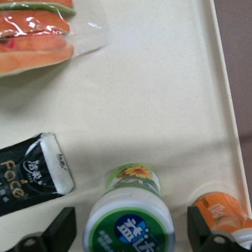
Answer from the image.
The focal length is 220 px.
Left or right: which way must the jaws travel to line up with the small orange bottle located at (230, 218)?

right

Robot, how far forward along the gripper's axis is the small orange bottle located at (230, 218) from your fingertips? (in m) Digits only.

0.009

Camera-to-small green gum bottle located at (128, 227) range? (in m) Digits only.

0.121

